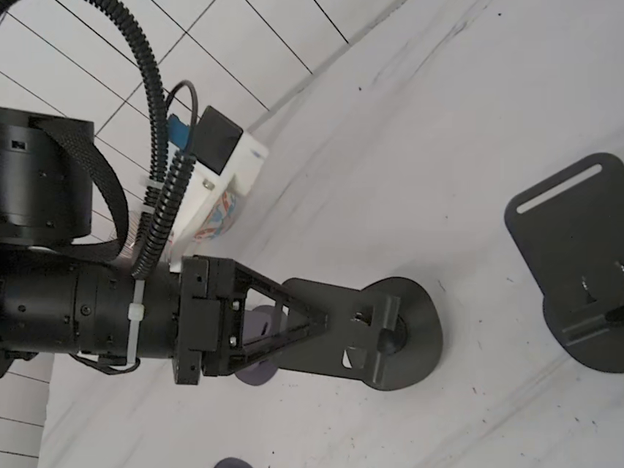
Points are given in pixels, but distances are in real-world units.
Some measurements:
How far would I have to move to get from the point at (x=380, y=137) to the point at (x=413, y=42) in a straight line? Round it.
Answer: roughly 4 inches
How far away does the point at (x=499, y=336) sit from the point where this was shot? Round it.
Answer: roughly 14 inches
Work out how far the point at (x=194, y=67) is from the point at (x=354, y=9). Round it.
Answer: roughly 8 inches
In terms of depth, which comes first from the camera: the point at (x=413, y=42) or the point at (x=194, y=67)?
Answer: the point at (x=413, y=42)
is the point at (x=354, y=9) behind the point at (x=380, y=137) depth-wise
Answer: yes
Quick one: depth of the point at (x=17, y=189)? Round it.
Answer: roughly 9 inches
